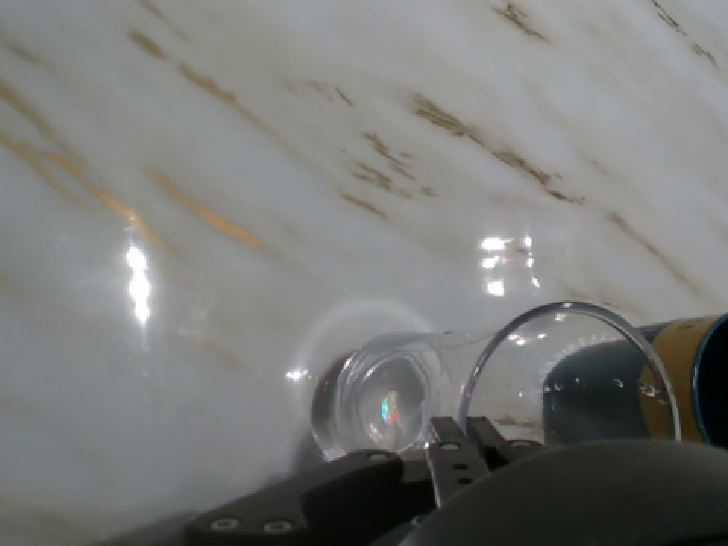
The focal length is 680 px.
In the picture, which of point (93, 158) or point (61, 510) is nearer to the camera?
point (61, 510)

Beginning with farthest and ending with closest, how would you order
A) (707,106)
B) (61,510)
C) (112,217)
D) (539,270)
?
(707,106) → (539,270) → (112,217) → (61,510)

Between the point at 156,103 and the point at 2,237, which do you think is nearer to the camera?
the point at 2,237

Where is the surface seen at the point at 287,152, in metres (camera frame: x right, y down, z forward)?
(-0.042, -0.065, 0.370)

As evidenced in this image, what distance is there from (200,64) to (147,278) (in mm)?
118

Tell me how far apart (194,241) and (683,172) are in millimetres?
342

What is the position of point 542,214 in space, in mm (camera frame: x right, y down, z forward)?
(111, -36, 430)

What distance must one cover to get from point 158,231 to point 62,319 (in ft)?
0.199

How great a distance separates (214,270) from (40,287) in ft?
0.262

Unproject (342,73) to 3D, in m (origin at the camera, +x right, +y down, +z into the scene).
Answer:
(-0.013, -0.114, 0.392)

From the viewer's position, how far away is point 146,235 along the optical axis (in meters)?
0.333

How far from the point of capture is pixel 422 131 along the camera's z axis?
40.7 centimetres

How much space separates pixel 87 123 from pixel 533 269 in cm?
26.3

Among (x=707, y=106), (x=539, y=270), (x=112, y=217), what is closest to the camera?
(x=112, y=217)

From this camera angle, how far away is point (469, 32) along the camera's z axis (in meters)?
0.433

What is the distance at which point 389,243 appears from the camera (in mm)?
385

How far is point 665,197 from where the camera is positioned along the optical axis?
47.3 cm

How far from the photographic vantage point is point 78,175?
0.326 m

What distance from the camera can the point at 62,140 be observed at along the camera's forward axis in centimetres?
32.6

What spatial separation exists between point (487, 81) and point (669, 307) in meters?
0.190

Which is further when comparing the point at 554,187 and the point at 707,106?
the point at 707,106

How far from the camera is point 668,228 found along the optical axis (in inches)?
18.48

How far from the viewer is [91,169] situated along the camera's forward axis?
1.078 ft
